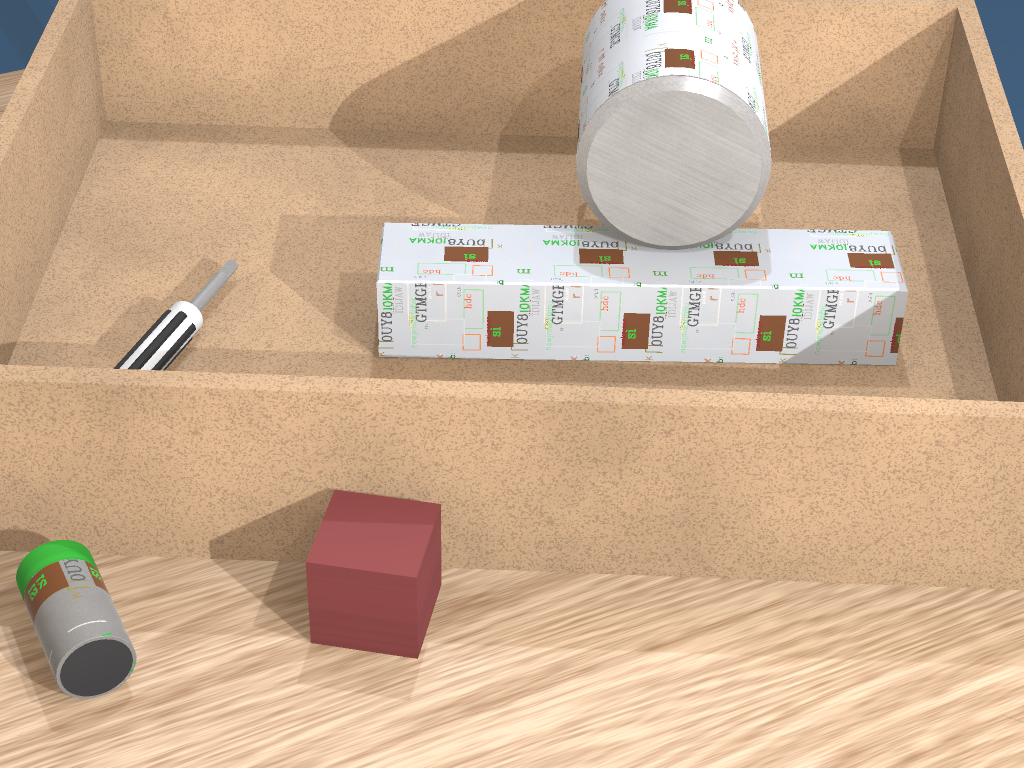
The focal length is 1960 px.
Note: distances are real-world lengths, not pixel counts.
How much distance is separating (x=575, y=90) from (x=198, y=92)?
173 mm

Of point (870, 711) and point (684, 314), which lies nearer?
point (870, 711)

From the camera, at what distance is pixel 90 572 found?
64.0 centimetres

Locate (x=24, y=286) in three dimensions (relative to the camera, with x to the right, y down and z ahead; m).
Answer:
(-0.194, -0.039, 0.780)

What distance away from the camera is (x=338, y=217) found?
0.85 m

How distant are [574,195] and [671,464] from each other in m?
0.25

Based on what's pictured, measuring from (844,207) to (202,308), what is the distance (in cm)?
28.6

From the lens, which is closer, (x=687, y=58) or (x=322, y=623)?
(x=322, y=623)

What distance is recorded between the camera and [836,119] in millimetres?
895

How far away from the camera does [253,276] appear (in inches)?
31.94

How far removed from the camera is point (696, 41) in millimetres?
753

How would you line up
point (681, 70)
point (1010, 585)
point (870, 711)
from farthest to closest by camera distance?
point (681, 70) → point (1010, 585) → point (870, 711)

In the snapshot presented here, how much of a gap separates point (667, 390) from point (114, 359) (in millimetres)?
243

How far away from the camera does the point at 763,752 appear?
0.61m

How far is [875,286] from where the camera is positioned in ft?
2.45

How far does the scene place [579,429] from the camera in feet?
2.09

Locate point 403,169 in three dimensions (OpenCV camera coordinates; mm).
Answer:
(-49, -97, 881)
